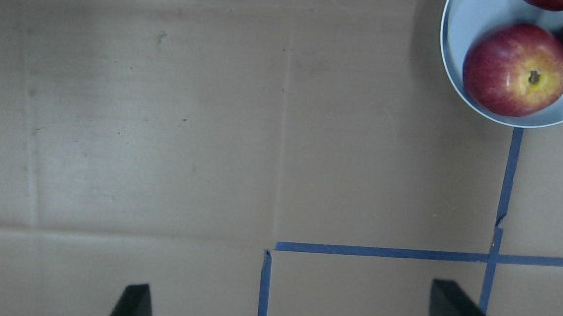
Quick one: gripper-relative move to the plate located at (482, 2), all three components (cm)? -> 19.7 to the right, then 14.9 up, then 27.0 forward
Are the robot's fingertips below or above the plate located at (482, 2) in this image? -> below
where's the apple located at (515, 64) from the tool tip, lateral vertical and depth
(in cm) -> 19.6 to the right, then 9.0 up, then 21.2 forward
